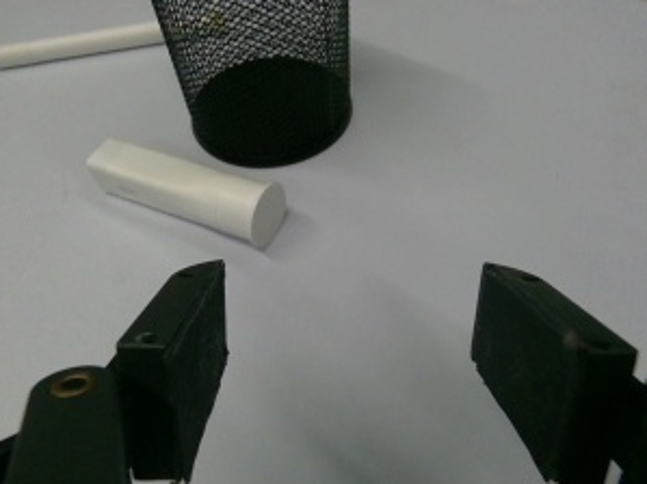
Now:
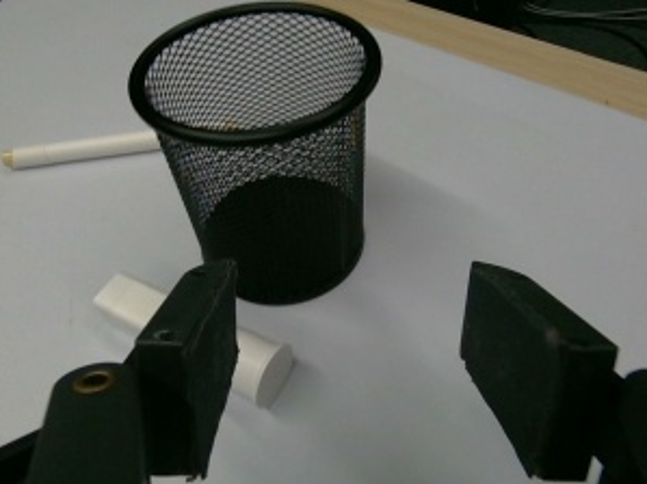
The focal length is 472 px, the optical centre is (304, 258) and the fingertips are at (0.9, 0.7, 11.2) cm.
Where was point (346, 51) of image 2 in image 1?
out of view
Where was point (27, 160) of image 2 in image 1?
[10, 59]
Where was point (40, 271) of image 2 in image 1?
[31, 152]
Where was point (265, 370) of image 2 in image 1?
[256, 208]
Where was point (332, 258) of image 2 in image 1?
[321, 124]
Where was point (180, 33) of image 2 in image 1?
out of view
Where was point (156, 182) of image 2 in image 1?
[146, 74]
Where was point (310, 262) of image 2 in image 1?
[299, 129]
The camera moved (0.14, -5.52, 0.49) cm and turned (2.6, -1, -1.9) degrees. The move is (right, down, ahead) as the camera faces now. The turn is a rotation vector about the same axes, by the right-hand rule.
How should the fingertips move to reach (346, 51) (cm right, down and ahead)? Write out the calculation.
In image 1: out of view, so can't triangulate
Depth by eye ≈ 18.6 cm
Right of the camera = (x − centre x) × depth ÷ focal length = (346 − 304) × 18.6 ÷ 472 = 1.7 cm
Down from the camera = (y − centre y) × depth ÷ focal length = (51 − 258) × 18.6 ÷ 472 = -8.2 cm
Offset = (right, down, depth) − fingertips = (1.7, -8.2, 18.6) − (0.9, 0.7, 11.2) = (0.8, -8.9, 7.4) cm
Would the fingertips close on that exact spot? no
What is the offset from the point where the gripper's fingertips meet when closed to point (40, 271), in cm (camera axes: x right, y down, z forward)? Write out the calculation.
In image 1: (31, 152)
Lens distortion: small
Without the rotation = (31, 152) rotated by (-2.6, 1, 1.9) degrees = (48, 167)
Parallax in y = 167 − 271 = -104 px
Pixels from centre = 167 − 258 = -91 px
Depth = (focal length × move down − pixels from centre × move ahead) ÷ parallax = (472 × (-5.52) − (-91) × 0.49) ÷ (-104) = (-2605.44 − (-44.59)) ÷ (-104) = -2560.85 ÷ (-104) = 24.6 cm
Right of the camera = (x − centre x) × depth ÷ focal length = (40 − 304) × 24.6 ÷ 472 = -13.8 cm
Down from the camera = (y − centre y) × depth ÷ focal length = (271 − 258) × 24.6 ÷ 472 = 0.7 cm
Offset = (right, down, depth) − fingertips = (-13.8, 0.7, 24.6) − (0.9, 0.7, 11.2) = (-14.7, 0.0, 13.4) cm
Would the fingertips close on that exact spot? no
